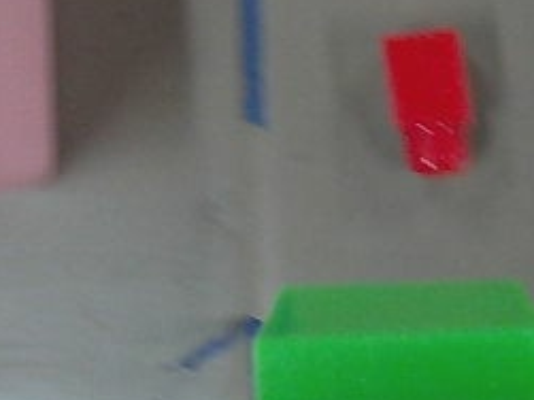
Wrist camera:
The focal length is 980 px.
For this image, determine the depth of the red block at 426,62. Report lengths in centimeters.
About 39.6 cm.
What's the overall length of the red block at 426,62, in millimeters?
About 58 mm.
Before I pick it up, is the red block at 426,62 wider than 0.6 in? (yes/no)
Yes.
